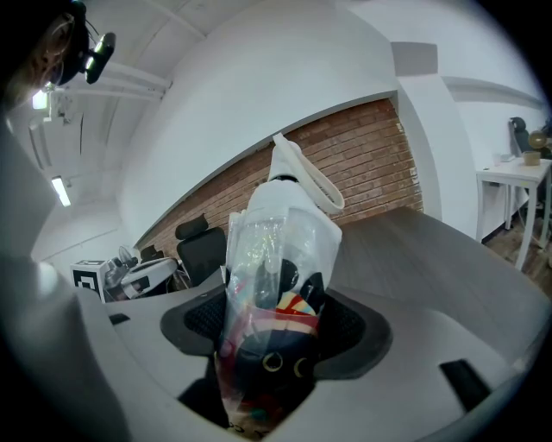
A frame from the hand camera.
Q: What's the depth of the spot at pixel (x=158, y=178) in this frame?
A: ~49.5 inches
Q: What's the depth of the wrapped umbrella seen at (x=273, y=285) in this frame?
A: ~2.1 inches
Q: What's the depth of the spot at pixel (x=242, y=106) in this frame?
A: ~28.6 inches
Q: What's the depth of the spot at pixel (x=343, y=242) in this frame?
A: ~21.8 inches
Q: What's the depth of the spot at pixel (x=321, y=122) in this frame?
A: ~28.4 inches
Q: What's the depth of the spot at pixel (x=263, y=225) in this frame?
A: ~2.4 inches
